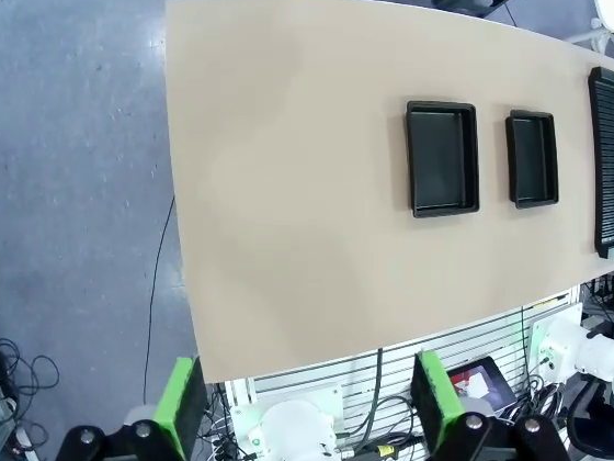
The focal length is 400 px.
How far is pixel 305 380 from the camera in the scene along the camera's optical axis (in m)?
0.774

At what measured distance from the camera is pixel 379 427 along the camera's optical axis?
0.847 metres

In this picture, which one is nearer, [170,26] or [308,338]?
[170,26]

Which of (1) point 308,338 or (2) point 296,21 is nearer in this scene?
(2) point 296,21

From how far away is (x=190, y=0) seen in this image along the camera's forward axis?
1.654ft

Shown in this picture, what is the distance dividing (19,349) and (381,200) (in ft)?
4.978

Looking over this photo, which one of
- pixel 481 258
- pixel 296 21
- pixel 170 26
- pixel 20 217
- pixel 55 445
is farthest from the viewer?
pixel 55 445

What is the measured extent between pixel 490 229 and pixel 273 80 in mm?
480

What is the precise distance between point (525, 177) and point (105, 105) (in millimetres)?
1335

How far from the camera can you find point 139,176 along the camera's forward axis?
1328mm

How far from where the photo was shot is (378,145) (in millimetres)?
615

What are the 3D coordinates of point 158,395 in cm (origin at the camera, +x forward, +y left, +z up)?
(144.2, 60.9, -67.1)

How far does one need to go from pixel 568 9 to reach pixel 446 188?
2.311 metres

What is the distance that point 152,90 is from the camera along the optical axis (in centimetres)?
129.9

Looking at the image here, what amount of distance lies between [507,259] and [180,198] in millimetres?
620

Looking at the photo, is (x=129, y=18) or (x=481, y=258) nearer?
(x=481, y=258)

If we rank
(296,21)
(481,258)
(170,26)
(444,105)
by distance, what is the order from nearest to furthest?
1. (170,26)
2. (296,21)
3. (444,105)
4. (481,258)

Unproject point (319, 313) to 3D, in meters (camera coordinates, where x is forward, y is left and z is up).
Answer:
(0.620, -0.020, -0.131)

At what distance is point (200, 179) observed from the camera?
542 mm

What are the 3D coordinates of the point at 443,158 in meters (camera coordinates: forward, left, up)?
(0.653, -0.237, 0.126)

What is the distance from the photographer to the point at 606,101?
2.494ft

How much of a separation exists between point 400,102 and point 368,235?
0.226 m

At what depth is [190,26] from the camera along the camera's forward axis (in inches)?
20.06
